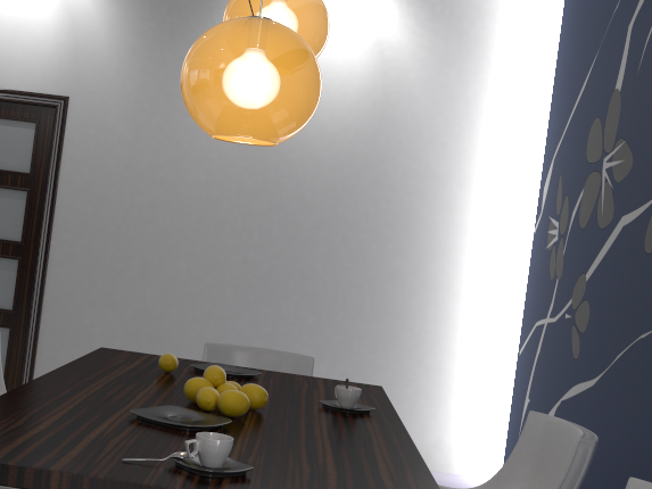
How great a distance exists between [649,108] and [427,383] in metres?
2.64

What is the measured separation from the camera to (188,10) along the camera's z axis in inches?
252

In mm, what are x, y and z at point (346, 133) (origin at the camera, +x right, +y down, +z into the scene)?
(125, -701, 6422)

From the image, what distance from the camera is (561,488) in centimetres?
324

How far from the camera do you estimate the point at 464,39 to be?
6.44 metres

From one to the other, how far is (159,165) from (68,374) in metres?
3.39

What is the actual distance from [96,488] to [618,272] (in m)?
3.04

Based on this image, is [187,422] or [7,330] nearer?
[187,422]

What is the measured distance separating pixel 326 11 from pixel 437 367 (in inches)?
139

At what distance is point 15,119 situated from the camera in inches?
252

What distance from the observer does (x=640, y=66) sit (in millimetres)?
4518

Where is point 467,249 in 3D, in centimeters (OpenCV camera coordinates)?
(88, 3, 644)

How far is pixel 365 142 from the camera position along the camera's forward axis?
6.42m

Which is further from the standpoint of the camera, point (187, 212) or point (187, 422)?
point (187, 212)

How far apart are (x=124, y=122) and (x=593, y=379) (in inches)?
132

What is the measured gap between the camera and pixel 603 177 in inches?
191

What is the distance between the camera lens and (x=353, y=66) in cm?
643

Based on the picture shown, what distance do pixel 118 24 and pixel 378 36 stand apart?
166 cm

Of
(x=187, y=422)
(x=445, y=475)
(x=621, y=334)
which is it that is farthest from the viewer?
(x=445, y=475)

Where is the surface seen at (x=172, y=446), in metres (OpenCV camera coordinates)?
(-0.35, 0.47, 2.31)

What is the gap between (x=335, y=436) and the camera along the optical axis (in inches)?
108

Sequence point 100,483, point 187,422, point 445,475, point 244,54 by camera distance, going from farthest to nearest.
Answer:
point 445,475 → point 187,422 → point 244,54 → point 100,483

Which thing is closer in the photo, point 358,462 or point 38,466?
point 38,466
